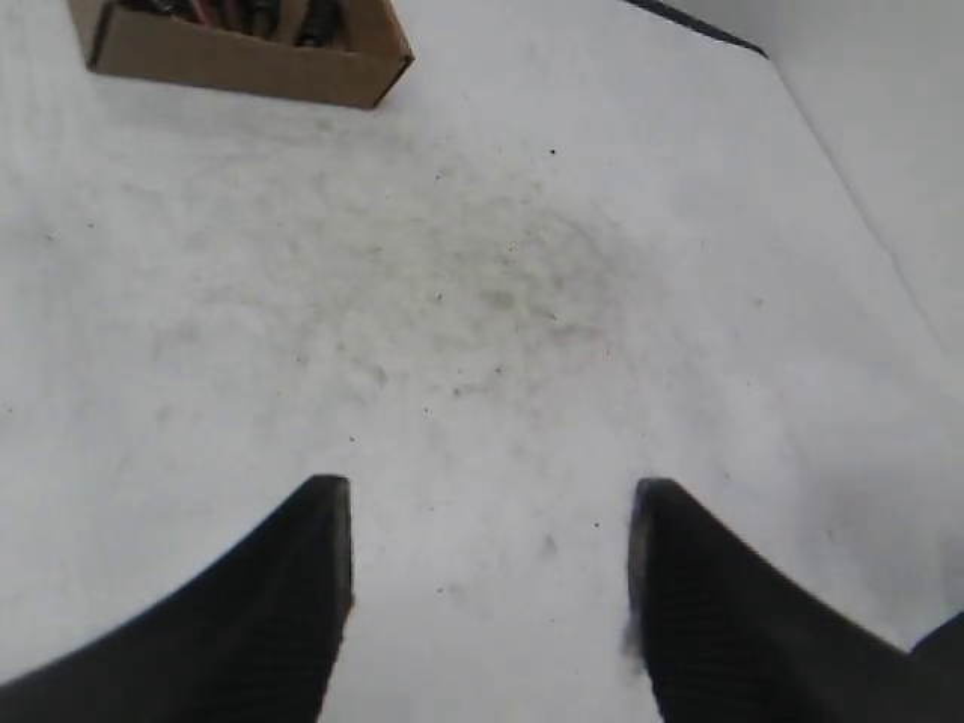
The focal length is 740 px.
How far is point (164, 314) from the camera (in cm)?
28.3
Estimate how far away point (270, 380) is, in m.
0.29
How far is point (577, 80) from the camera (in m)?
0.58
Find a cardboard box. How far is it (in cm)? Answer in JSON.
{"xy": [128, 44], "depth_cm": 31.4}
